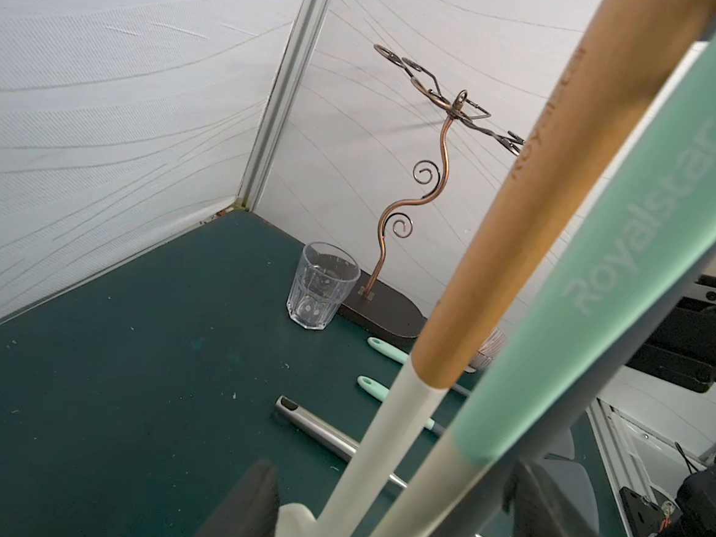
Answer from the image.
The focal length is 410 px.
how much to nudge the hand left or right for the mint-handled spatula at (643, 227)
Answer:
For the mint-handled spatula at (643, 227): 4 cm right.
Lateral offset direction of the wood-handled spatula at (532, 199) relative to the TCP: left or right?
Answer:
right
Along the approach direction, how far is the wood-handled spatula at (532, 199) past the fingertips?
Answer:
1 cm from the fingertips.
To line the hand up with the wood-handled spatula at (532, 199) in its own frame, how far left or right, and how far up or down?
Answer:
The gripper should go 3 cm right and 6 cm up.
